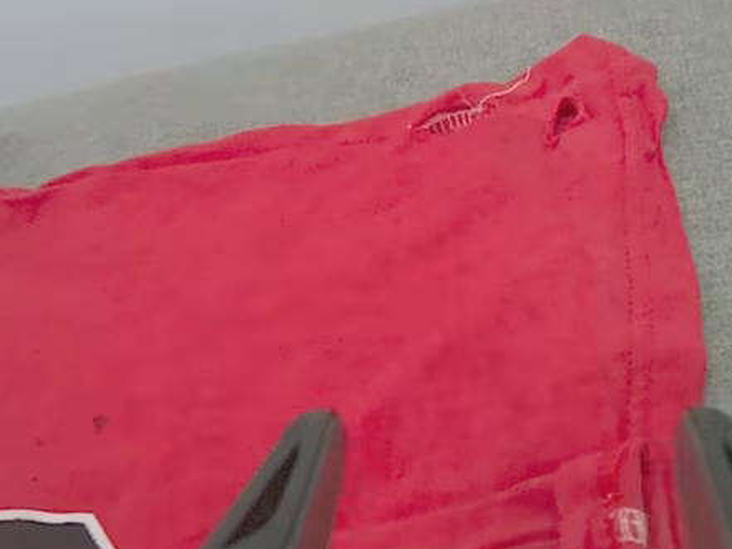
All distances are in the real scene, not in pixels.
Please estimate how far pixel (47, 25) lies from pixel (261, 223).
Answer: 37.2 centimeters
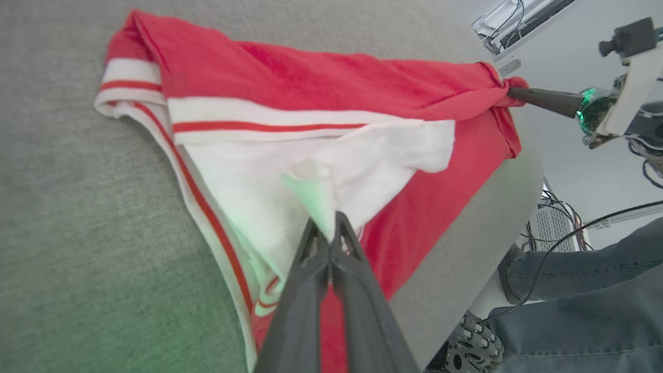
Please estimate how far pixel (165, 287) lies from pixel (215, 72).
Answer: 10.5 centimeters
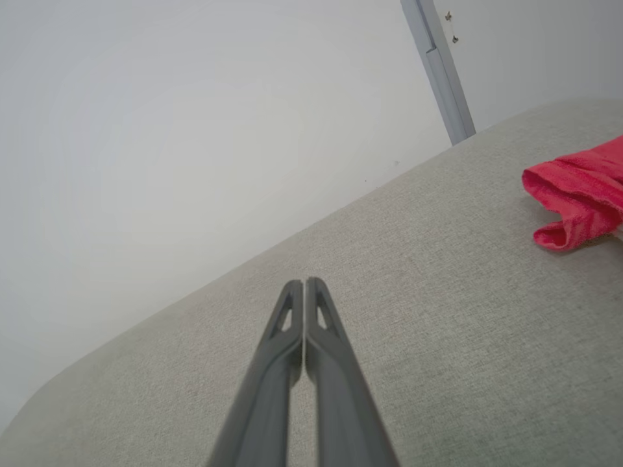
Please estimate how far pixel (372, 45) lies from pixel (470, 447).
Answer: 54.1 centimeters
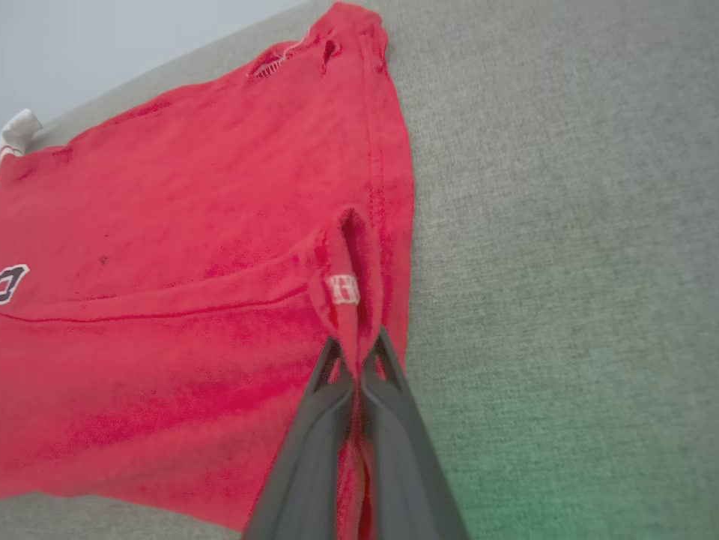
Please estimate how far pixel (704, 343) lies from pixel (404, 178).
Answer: 11.3 centimeters
